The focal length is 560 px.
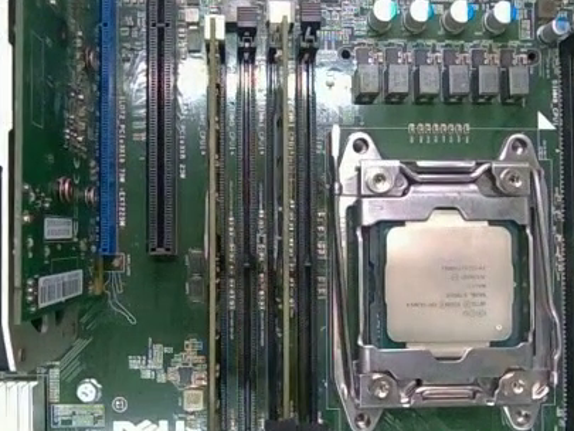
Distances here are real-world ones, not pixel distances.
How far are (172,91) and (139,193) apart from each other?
0.119ft

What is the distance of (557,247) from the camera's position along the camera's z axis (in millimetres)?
201

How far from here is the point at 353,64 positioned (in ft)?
0.650

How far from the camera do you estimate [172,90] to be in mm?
190

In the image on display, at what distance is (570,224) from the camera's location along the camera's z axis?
0.198 meters

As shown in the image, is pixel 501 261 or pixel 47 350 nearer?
pixel 47 350

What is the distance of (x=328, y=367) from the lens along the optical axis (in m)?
0.191

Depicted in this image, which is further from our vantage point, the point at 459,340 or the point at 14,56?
the point at 459,340

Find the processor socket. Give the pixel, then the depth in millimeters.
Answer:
(448, 281), 189 millimeters

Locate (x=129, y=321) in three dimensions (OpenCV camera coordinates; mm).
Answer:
(-53, 36, 187)

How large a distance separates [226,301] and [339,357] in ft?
0.141

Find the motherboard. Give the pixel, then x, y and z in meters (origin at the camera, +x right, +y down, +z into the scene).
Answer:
[94, 352], at (-0.065, 0.046, 0.186)

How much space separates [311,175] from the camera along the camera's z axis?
193 millimetres

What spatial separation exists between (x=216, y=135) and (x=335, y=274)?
0.061 meters

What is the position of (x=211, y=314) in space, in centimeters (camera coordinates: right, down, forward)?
(-2.3, 3.0, 17.2)

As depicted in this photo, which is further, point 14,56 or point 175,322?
point 175,322

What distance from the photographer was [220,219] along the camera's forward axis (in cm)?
19.0

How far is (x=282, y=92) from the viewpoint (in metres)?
0.191

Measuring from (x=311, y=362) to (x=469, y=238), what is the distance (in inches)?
2.66
